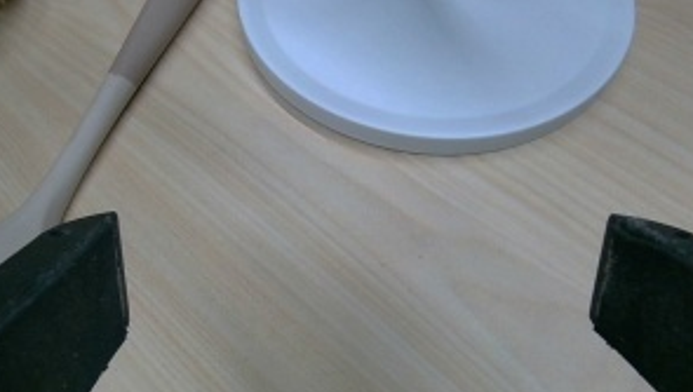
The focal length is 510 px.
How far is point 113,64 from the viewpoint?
248 mm

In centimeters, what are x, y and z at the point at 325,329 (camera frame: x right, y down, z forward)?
(-0.9, 5.3, 20.1)

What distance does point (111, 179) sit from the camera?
0.757 ft

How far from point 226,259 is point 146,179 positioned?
0.187 ft

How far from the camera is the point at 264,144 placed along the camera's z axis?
24.2 cm

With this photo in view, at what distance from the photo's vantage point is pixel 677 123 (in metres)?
0.254

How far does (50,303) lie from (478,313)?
0.561 ft

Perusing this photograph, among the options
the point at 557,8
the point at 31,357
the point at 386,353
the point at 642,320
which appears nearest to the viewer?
the point at 31,357

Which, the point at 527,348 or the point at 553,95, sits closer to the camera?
the point at 527,348

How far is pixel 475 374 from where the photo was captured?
19.5cm

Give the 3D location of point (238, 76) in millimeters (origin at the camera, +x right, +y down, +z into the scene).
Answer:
(-56, -62, 261)

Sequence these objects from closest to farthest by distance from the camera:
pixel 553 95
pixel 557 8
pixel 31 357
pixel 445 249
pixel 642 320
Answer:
pixel 31 357 → pixel 642 320 → pixel 445 249 → pixel 553 95 → pixel 557 8

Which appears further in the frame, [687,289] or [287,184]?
[287,184]

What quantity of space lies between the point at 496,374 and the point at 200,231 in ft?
0.438

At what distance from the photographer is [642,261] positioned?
86 millimetres

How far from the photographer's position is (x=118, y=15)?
28.1 centimetres

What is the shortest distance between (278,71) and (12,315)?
0.205 m

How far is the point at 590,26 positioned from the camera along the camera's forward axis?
264mm

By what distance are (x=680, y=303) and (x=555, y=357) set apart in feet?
0.433

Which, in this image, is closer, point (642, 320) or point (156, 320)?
point (642, 320)

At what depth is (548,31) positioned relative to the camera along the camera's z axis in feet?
0.859

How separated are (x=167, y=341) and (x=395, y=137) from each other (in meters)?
0.131

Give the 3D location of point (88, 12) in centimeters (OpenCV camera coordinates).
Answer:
(-14.7, -10.4, 28.1)
